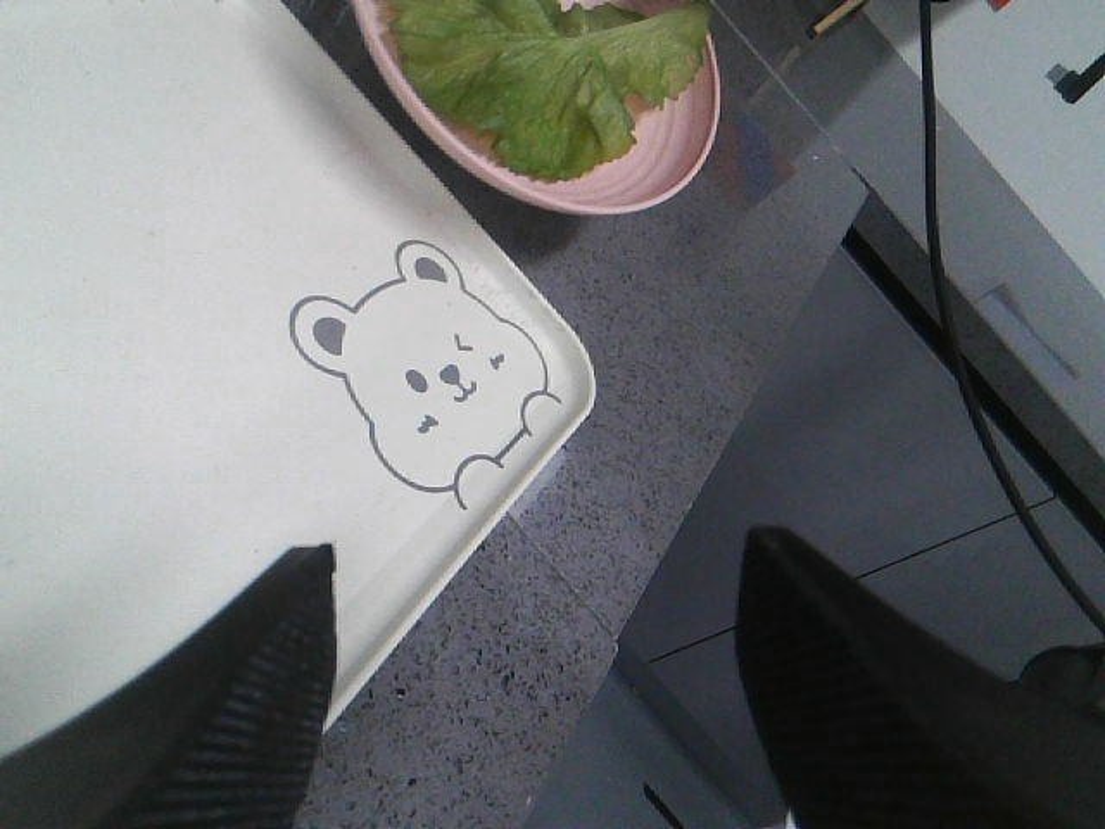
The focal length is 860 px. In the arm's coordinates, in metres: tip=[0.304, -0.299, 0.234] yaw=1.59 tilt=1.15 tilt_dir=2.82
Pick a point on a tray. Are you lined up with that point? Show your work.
Tray: pixel (273, 349)
Going straight down, the gripper lands at: (157, 798)
Gap right in the picture ≈ 0.002 m
Gap up in the picture ≈ 0.144 m
Picture right, in the arm's axes = (cos(yaw), sin(yaw)) = (cos(1.59), sin(1.59)) = (-0.019, 1.000)
Picture up, in the arm's axes = (-sin(yaw), cos(yaw)) = (-1.000, -0.019)
Move = gap right × picture right + gap up × picture up = 0.002 × (-0.019, 1.000) + 0.144 × (-1.000, -0.019) = (-0.144, -0.001) m
Goal = tip + move = (0.304, -0.299) + (-0.144, -0.001) = (0.160, -0.300) m
Distance to move = √((-0.144)² + (-0.001)²) = 0.144 m
Lined up (within 0.02 m)? 0.144 ≥ 0.02, so no
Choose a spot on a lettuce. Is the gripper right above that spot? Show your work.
Lettuce: pixel (530, 73)
Going straight down, the gripper lands at: (157, 798)
Gap right in the picture ≈ 0.069 m
Gap up in the picture ≈ 0.299 m
Picture right, in the arm's axes = (cos(yaw), sin(yaw)) = (cos(1.59), sin(1.59)) = (-0.019, 1.000)
Picture up, in the arm's axes = (-sin(yaw), cos(yaw)) = (-1.000, -0.019)
Move = gap right × picture right + gap up × picture up = 0.069 × (-0.019, 1.000) + 0.299 × (-1.000, -0.019) = (-0.300, 0.063) m
Goal = tip + move = (0.304, -0.299) + (-0.300, 0.063) = (0.004, -0.236) m
Distance to move = √((-0.300)² + 0.063²) = 0.307 m
Lined up (within 0.02 m)? 0.307 ≥ 0.02, so no
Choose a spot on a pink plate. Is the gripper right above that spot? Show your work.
Pink plate: pixel (674, 145)
Going straight down, the gripper lands at: (157, 798)
Gap right in the picture ≈ 0.170 m
Gap up in the picture ≈ 0.334 m
Picture right, in the arm's axes = (cos(yaw), sin(yaw)) = (cos(1.59), sin(1.59)) = (-0.019, 1.000)
Picture up, in the arm's axes = (-sin(yaw), cos(yaw)) = (-1.000, -0.019)
Move = gap right × picture right + gap up × picture up = 0.170 × (-0.019, 1.000) + 0.334 × (-1.000, -0.019) = (-0.337, 0.164) m
Goal = tip + move = (0.304, -0.299) + (-0.337, 0.164) = (-0.033, -0.135) m
Distance to move = √((-0.337)² + 0.164²) = 0.375 m
Lined up (within 0.02 m)? 0.375 ≥ 0.02, so no
